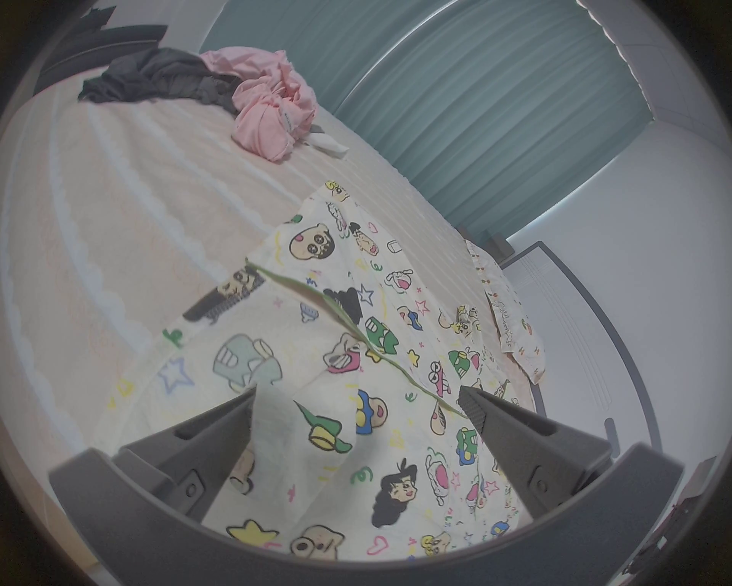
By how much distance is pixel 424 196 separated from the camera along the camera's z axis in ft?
4.570

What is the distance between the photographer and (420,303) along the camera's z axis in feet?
1.006

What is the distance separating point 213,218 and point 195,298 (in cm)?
8.7

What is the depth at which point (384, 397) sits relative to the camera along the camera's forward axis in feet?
0.556

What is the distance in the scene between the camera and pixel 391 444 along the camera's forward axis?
5.77 inches

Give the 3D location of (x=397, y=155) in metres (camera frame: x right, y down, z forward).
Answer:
(0.235, -0.974, 1.225)

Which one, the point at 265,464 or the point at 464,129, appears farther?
the point at 464,129

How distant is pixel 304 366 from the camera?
5.33 inches

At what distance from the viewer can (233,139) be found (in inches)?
8.80

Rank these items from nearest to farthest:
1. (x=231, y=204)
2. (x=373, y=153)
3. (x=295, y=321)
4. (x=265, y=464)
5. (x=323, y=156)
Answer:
(x=265, y=464)
(x=295, y=321)
(x=231, y=204)
(x=323, y=156)
(x=373, y=153)

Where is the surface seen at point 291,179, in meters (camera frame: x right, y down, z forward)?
(-0.113, -0.173, 0.267)

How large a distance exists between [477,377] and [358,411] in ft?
0.860

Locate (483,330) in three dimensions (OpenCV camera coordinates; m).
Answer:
(0.337, 0.107, 0.503)

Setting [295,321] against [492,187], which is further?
[492,187]

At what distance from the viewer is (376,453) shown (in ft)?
0.437

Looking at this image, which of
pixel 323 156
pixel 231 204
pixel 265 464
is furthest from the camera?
pixel 323 156

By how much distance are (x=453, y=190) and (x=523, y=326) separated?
1168 mm

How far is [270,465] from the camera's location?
8.4 cm

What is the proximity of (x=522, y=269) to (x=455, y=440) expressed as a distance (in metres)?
1.354

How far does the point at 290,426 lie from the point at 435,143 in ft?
5.271

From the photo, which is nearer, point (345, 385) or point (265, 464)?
point (265, 464)

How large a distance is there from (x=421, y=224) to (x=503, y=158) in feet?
3.846

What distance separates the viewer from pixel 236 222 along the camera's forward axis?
0.167 meters
